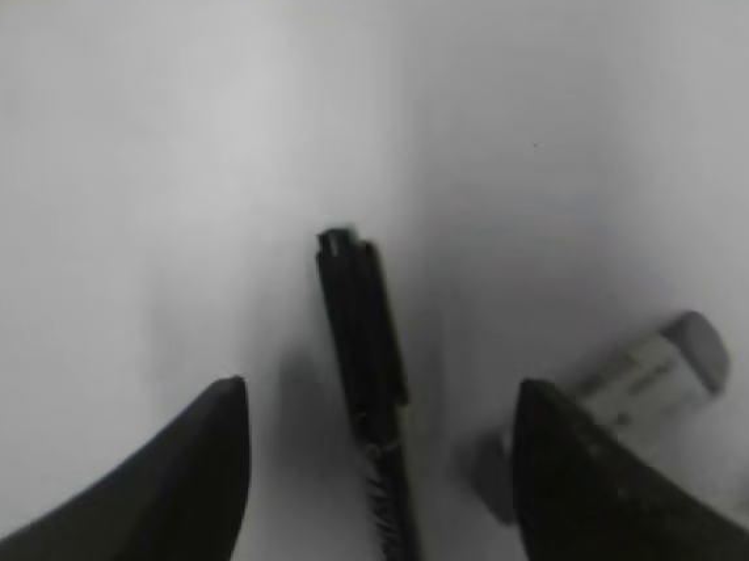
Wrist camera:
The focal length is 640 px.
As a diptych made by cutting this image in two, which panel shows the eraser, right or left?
right
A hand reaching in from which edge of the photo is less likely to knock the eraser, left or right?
left
